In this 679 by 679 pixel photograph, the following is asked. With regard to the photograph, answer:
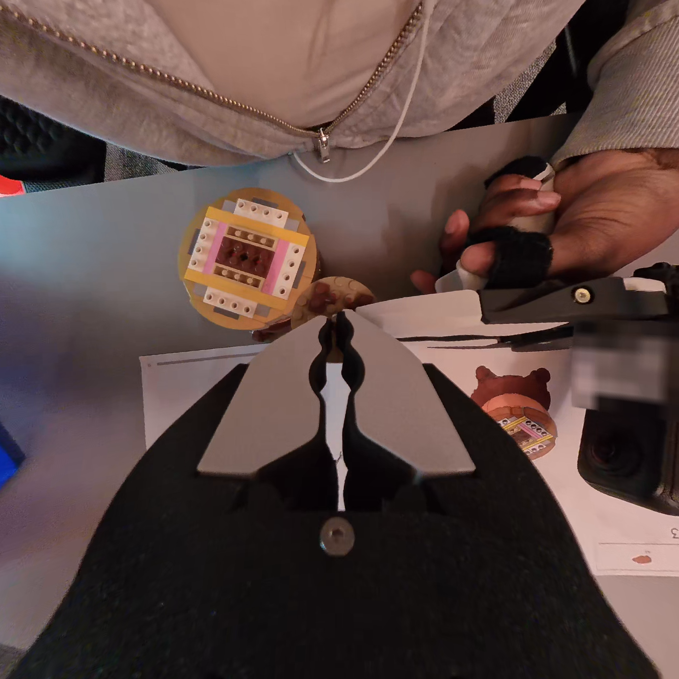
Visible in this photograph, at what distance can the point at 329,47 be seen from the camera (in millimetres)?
146

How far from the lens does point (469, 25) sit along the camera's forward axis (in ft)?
0.49

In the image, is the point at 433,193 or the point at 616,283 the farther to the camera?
the point at 433,193

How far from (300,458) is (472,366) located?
17.4 cm

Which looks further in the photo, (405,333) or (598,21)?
(598,21)

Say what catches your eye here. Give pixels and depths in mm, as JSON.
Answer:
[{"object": "disc", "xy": [332, 298], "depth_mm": 153}, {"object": "smooth grey table", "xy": [73, 257], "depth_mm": 247}, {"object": "round tan build", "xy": [247, 258], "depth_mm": 167}]

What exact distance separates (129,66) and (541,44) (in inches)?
9.08

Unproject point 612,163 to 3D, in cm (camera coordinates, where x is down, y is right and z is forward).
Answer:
(-8.8, 13.6, 14.2)

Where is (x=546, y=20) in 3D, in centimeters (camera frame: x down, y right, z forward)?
(-17.8, 11.6, 15.9)

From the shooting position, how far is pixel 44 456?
240mm

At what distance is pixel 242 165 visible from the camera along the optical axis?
0.23 m

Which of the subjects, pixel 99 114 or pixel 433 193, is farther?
pixel 433 193

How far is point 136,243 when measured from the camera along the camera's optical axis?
0.24m

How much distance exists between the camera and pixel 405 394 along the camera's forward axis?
3.26 inches

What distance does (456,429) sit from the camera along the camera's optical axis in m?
0.07

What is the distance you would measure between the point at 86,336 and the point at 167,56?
0.22 meters

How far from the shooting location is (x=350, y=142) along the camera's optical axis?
0.715ft

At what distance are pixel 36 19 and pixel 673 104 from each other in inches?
10.40
